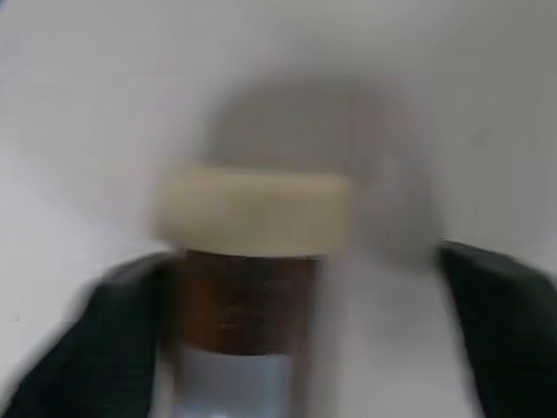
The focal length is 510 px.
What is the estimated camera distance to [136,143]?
102mm

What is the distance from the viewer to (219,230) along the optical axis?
0.270 feet

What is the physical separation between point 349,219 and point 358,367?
0.03m

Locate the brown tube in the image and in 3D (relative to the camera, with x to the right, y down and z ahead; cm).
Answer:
(241, 335), at (-0.6, 2.1, 8.5)

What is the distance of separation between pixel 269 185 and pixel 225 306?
22mm

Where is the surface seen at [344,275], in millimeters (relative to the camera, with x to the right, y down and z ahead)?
(13, 13, 98)

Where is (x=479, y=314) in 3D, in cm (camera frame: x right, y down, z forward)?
(3.2, 1.7, 8.2)

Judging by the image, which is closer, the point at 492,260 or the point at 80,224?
the point at 492,260

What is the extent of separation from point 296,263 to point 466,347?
0.03 meters

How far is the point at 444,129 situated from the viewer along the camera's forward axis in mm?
96

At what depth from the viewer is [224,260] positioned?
83 millimetres

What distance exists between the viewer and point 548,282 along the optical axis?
0.249ft

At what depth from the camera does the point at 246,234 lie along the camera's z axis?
8.2 centimetres

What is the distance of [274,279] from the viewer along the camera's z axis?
0.277 ft

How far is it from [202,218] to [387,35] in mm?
49

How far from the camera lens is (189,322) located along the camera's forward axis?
0.09 meters

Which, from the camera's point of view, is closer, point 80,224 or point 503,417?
point 503,417
